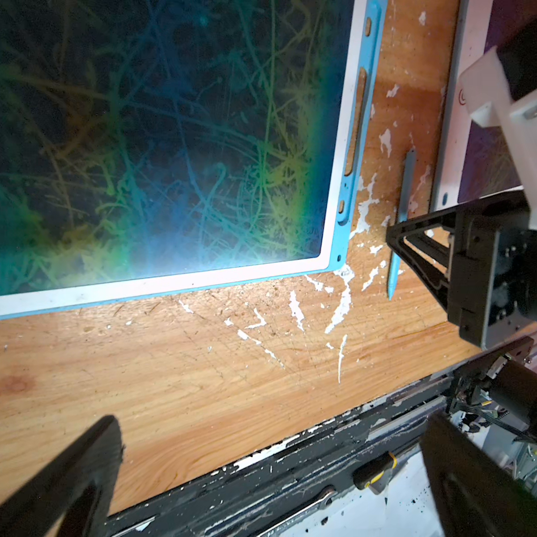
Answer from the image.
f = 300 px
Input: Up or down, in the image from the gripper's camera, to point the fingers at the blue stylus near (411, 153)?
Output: up
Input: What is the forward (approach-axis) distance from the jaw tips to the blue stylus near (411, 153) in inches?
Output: 6.9 in
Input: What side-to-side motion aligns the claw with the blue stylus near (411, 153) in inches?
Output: right by 4.3 in
